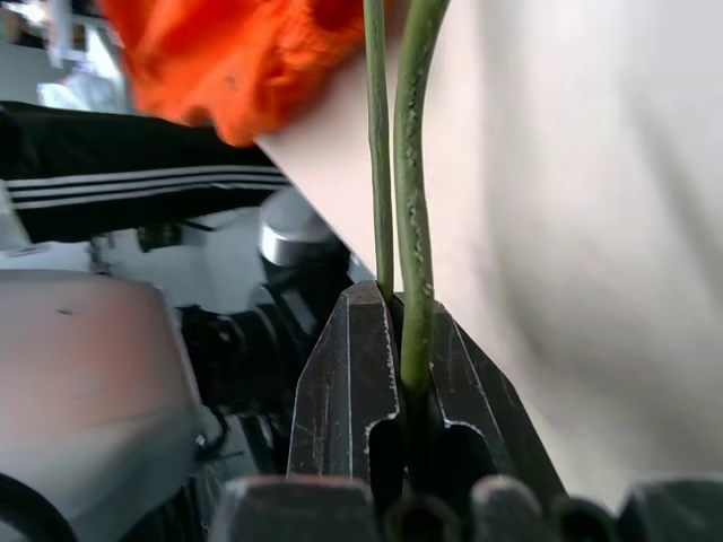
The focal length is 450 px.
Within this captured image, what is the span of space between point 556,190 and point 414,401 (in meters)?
0.067

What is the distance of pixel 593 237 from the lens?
0.098 m

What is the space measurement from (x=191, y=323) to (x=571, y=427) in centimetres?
25.7

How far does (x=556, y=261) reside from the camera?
106 millimetres

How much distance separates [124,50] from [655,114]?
1.091ft

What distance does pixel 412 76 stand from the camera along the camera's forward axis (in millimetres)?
61

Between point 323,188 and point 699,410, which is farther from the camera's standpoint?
point 323,188

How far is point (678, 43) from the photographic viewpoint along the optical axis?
82 mm

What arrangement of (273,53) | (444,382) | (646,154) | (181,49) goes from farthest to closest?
1. (181,49)
2. (273,53)
3. (646,154)
4. (444,382)

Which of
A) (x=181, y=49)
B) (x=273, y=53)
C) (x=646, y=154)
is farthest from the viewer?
(x=181, y=49)

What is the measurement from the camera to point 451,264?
13.3cm

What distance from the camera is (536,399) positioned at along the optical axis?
11.5cm

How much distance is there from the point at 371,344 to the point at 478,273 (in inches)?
2.63

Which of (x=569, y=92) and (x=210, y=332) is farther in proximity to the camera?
(x=210, y=332)

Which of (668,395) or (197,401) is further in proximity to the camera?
(197,401)

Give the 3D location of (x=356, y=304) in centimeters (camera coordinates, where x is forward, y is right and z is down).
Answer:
(7.9, 0.0, 0.6)

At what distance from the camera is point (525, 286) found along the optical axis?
0.113m

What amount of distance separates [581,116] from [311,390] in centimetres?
8.3

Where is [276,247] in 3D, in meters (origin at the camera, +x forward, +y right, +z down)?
(0.402, -0.071, -0.020)

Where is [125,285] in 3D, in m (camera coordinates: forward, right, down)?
(0.285, -0.147, 0.010)

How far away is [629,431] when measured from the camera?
97 millimetres

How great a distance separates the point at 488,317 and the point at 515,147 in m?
0.046

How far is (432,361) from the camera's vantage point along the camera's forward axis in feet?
0.218
